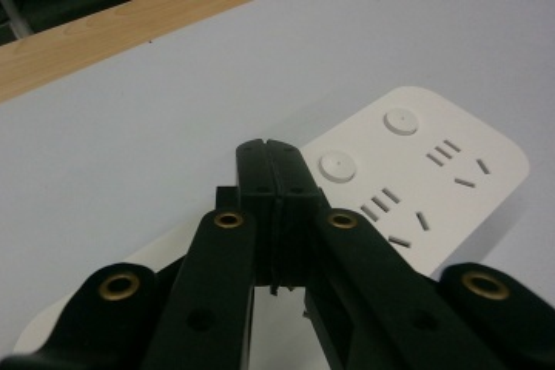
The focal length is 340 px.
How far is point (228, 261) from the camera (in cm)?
6.4
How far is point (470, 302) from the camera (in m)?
0.06
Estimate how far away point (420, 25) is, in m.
0.26
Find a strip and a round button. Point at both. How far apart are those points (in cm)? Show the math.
Strip: pixel (413, 176), depth ≈ 13.6 cm
Round button: pixel (341, 164), depth ≈ 13.7 cm
Gap in the image plane ≈ 3.0 cm
Depth gap = 13.7 - 13.6 = 0.1 cm
Distance = sqrt(gap in the image plane^2 + depth gap^2) = sqrt(3.0^2 + 0.1^2) = 3.0 cm
